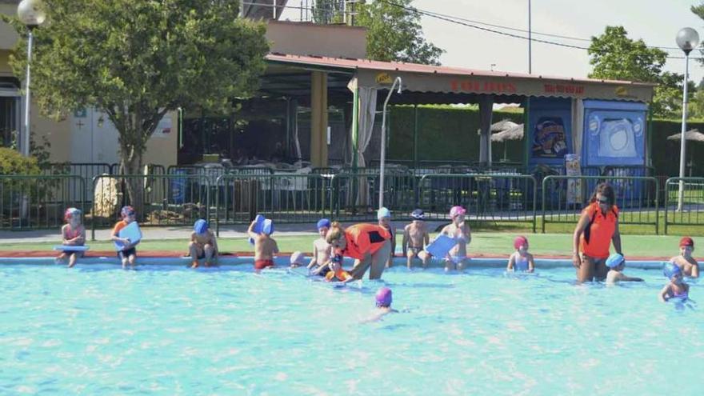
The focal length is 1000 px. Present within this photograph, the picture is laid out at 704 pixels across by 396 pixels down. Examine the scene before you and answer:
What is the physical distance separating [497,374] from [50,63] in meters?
13.1

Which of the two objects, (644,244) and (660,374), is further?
(644,244)

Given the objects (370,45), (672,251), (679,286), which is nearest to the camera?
(679,286)

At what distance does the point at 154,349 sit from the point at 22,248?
688 cm

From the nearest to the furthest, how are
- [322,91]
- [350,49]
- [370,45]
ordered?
[322,91], [350,49], [370,45]

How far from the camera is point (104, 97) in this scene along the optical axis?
19.6 metres

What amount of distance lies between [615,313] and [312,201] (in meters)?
9.18

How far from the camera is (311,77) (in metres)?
26.5

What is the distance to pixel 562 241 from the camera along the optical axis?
18.5 metres

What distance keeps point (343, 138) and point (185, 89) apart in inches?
618

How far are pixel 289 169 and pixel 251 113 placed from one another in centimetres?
855

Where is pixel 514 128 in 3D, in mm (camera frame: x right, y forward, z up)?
(5974, 36781, 2567)

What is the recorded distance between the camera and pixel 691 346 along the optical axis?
11125 millimetres

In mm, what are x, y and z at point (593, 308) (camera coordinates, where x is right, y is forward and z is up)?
(3221, 13320, -1474)

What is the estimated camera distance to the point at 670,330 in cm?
1211

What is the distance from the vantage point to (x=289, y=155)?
31.0 metres

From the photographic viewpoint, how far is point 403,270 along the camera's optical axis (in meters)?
15.8

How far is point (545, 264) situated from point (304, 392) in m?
7.92

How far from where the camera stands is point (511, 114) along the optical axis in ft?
140

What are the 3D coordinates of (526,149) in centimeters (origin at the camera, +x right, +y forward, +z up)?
(457, 2620, 128)

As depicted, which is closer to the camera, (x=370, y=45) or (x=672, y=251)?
(x=672, y=251)

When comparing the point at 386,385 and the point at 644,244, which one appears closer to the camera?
the point at 386,385

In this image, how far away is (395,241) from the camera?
1756cm
